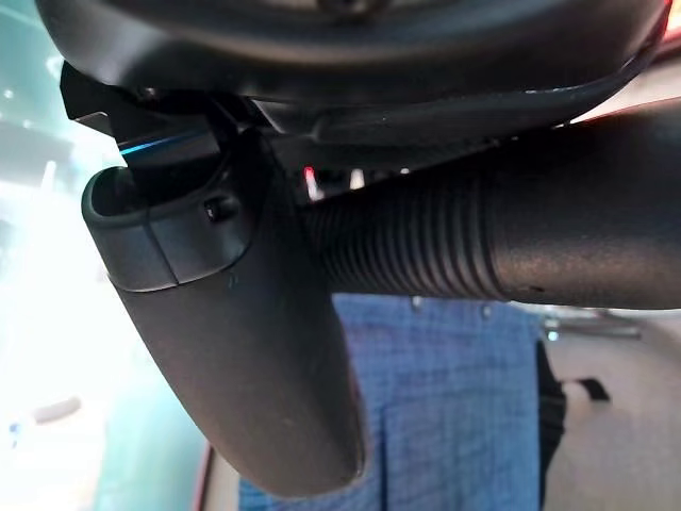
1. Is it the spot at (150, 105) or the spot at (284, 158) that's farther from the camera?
spot at (284, 158)
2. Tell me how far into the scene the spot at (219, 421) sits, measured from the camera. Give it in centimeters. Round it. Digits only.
8
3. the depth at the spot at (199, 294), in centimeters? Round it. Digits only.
6
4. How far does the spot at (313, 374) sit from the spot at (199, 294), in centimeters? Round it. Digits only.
3
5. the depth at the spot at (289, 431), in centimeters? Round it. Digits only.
8
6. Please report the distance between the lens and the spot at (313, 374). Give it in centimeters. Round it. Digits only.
7
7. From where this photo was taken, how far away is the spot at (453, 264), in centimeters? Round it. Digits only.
7
